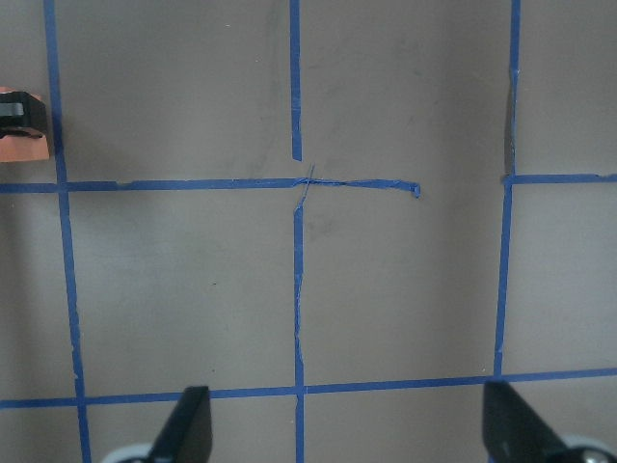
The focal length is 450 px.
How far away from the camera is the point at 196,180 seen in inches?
18.69

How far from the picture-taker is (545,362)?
537 mm

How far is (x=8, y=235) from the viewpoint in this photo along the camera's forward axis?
18.31 inches

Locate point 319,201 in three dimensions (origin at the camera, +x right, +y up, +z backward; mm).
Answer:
(11, 35, -489)

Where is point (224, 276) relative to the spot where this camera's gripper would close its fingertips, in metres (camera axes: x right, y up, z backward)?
(-0.106, 0.011, -0.330)

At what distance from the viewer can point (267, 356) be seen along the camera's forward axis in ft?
1.662

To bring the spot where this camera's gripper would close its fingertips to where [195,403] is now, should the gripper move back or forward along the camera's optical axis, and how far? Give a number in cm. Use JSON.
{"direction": "back", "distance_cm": 2.9}

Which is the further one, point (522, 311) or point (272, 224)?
point (522, 311)

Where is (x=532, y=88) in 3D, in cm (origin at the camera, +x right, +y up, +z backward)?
(24.6, 16.0, -49.2)

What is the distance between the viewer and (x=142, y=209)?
47.4 centimetres

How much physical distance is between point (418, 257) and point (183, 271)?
26.2 cm

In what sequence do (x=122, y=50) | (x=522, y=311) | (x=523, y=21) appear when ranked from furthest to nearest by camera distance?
(x=522, y=311) → (x=523, y=21) → (x=122, y=50)

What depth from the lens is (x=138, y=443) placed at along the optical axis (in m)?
0.506

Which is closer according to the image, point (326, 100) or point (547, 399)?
point (326, 100)

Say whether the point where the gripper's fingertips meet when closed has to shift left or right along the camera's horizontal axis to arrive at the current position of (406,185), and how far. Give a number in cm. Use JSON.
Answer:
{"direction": "right", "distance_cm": 9.5}

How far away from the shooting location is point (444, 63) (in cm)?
48.0

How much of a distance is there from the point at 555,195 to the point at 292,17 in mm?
352

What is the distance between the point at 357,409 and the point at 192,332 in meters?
0.211

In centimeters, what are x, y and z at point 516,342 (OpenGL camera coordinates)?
(24.5, -13.0, -53.1)

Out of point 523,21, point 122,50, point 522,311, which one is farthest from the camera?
point 522,311

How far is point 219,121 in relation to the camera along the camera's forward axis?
18.44 inches

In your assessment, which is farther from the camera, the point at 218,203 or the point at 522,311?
the point at 522,311

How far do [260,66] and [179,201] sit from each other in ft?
0.541

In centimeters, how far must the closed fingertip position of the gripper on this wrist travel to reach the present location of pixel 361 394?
38.8

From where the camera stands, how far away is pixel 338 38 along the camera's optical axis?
1.533 feet

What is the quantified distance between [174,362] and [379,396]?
23.8 centimetres

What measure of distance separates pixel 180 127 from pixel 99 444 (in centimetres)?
36.4
